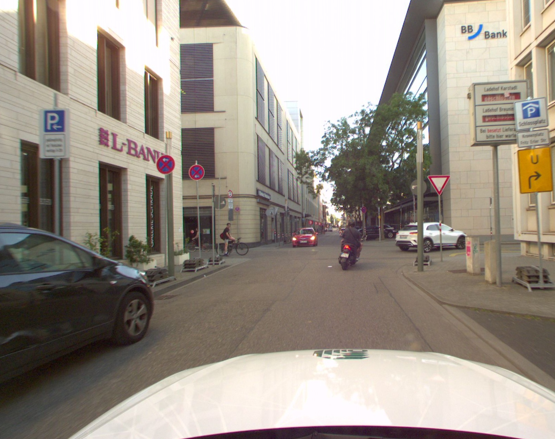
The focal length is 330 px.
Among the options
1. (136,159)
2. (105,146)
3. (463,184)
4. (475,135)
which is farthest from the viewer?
(463,184)

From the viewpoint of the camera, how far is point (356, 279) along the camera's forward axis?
29.1 ft

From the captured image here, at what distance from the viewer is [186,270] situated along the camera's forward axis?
12846 millimetres

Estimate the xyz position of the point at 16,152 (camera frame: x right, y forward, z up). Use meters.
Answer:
(-5.64, 8.57, 1.46)

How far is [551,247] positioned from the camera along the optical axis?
9559 mm

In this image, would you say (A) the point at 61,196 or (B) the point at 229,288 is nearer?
(B) the point at 229,288

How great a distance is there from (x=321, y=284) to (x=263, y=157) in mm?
25039

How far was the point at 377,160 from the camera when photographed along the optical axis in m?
25.8

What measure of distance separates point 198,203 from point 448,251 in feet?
65.3

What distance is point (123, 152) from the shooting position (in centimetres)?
1214

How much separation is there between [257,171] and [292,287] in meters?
22.7

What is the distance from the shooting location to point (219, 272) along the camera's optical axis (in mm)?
12674

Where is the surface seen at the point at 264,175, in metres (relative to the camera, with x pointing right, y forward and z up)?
(-0.94, 32.52, 4.16)

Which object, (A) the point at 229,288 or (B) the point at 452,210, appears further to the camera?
(B) the point at 452,210

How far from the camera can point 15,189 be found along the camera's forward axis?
27.9 ft

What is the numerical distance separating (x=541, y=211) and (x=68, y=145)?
42.0 ft

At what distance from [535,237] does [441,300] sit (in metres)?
7.04

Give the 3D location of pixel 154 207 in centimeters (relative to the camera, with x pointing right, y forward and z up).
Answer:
(-479, 1466, 48)

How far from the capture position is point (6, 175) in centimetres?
830

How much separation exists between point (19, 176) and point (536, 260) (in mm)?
14342

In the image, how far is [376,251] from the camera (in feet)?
55.5

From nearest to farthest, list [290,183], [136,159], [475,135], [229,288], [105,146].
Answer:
[475,135] → [229,288] → [105,146] → [136,159] → [290,183]

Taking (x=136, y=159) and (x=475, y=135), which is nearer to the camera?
(x=475, y=135)
